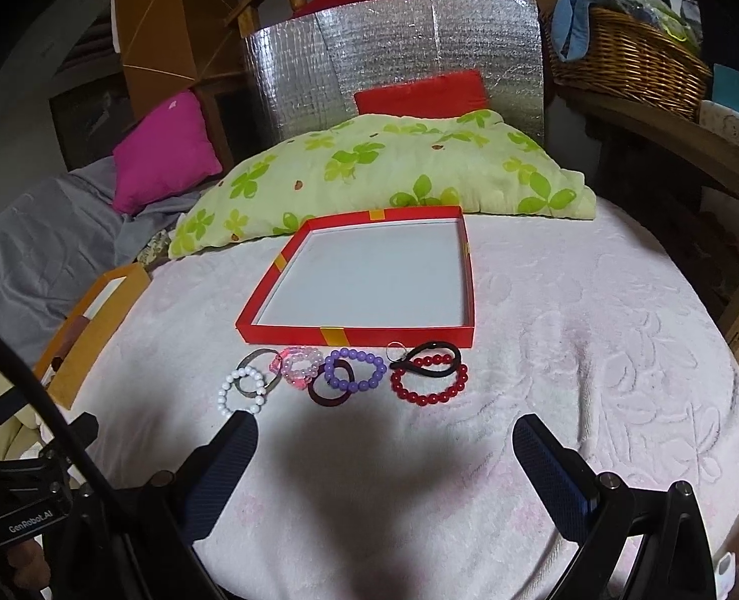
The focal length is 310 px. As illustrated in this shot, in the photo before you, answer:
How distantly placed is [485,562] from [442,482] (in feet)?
0.252

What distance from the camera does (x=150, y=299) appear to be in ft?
1.736

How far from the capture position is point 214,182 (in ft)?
2.667

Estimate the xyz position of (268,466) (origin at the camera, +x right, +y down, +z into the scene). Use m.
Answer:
(-0.093, 0.148, 0.237)

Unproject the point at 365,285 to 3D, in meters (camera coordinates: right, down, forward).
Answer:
(-0.005, -0.019, 0.396)

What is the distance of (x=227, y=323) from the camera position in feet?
1.323

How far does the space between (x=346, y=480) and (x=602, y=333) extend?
1.015ft

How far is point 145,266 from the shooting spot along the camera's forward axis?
2.056 ft

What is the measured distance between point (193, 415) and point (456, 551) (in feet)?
0.982

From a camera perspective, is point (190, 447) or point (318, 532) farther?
point (190, 447)

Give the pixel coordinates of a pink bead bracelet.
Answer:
[301,367]

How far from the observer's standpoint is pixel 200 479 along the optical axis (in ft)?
0.205

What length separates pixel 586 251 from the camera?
0.386 m

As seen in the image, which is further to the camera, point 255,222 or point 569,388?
point 255,222

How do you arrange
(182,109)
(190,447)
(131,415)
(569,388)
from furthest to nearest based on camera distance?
(182,109), (131,415), (190,447), (569,388)

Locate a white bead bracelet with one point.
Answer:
(241, 390)

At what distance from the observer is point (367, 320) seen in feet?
1.138

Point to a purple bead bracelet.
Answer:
(356, 369)

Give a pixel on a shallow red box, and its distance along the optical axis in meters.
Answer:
[358,333], 0.305 meters

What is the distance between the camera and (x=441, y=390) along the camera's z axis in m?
0.265

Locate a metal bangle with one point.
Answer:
(262, 371)

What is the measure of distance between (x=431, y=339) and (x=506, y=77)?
3.109ft

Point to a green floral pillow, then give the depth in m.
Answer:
(377, 169), 0.501 m
